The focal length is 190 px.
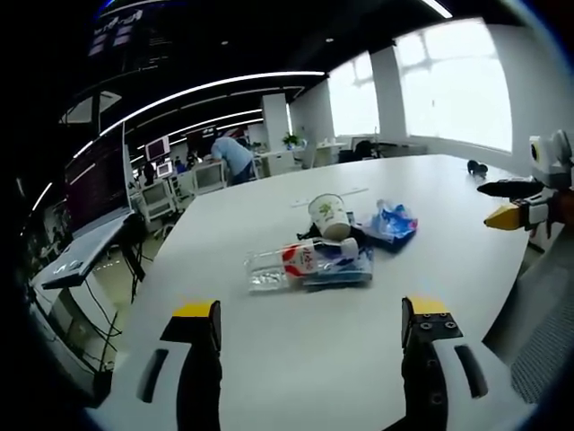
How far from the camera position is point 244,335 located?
20.5cm

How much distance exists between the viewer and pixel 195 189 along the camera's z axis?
2.234 m

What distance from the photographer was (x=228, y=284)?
30.1 centimetres

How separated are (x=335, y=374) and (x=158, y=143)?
3.732 metres

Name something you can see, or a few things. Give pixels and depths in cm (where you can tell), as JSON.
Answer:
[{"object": "white table", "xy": [269, 359], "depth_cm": 17.2}, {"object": "clear plastic bottle", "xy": [300, 263]}, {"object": "paper cup", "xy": [330, 216], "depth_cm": 33.7}, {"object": "blue snack bag", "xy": [392, 224], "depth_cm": 36.7}]

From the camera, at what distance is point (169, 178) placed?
111.85 inches

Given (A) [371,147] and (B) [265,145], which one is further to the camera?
(B) [265,145]

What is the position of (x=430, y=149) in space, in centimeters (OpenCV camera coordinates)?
(175.6, -101.6, 213.7)

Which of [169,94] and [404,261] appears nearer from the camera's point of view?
[404,261]

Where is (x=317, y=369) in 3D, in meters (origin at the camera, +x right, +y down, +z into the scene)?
(0.012, 0.158, 0.157)

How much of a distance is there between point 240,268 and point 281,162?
308.9 centimetres

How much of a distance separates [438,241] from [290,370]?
35.7 centimetres

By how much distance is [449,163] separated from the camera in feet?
3.486

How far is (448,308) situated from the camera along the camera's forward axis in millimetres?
184

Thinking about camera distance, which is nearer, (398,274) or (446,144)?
(398,274)

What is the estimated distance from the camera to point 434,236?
1.122 ft

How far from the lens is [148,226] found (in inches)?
94.59

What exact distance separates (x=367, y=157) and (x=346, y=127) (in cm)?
174.8
